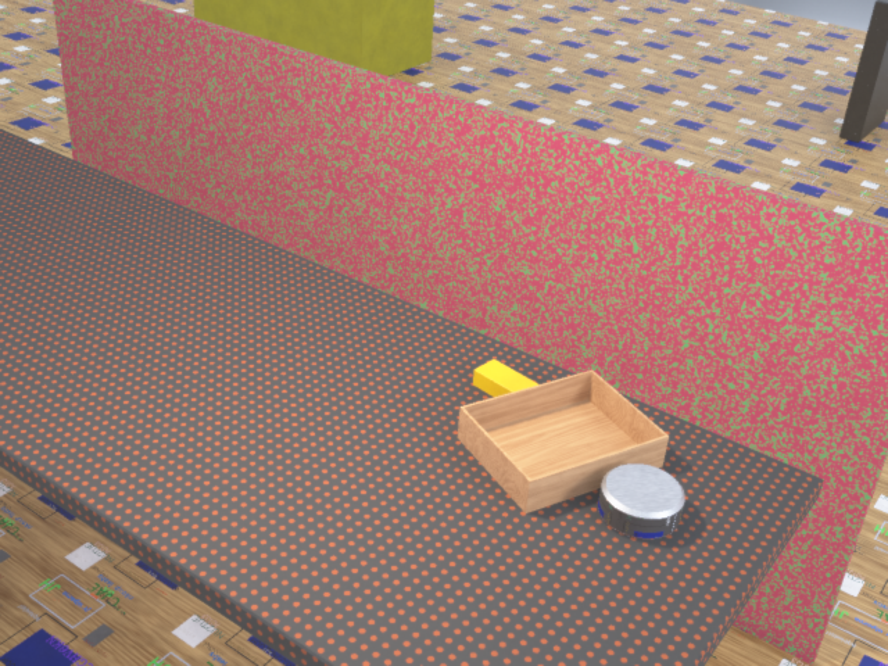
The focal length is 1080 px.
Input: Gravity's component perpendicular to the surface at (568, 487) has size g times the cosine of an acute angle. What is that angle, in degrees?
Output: 90
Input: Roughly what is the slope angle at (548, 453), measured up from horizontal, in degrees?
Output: 0
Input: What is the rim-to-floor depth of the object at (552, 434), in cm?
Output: 3.9
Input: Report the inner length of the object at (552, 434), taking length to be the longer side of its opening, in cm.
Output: 17.4
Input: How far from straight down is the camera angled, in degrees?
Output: 58
